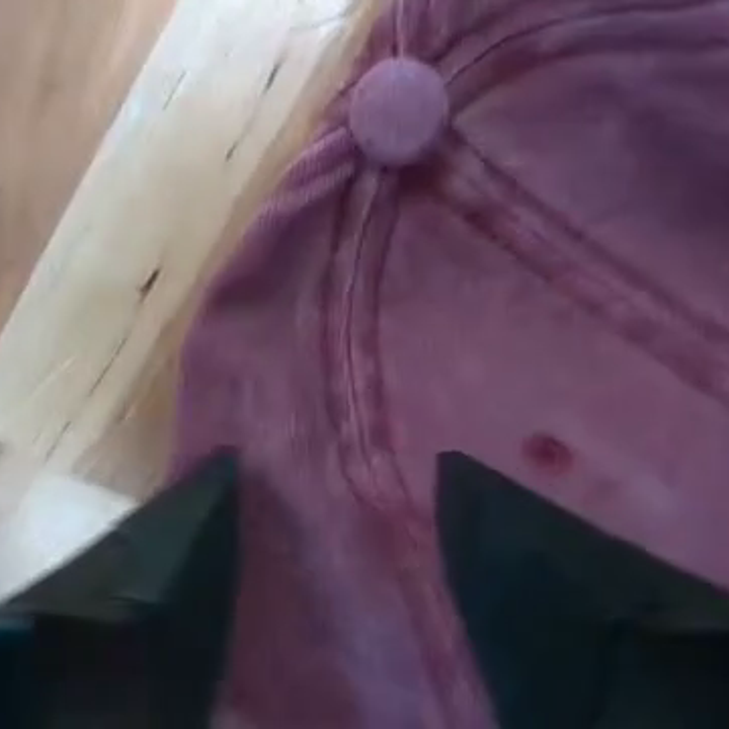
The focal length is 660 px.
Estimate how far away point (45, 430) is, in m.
0.131
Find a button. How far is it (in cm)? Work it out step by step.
Position in the image: (399, 108)
Opposite edges: (398, 59), (398, 165)
Apparent span = 165 - 59 = 106 px
True span ≈ 1.7 cm
Depth = focal length · true span / apparent span = 660 · 1.7 / 106 = 10.6 cm
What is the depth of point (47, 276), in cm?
12.5
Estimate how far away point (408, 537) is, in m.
0.123
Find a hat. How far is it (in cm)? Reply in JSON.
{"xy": [580, 276], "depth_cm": 12.3}
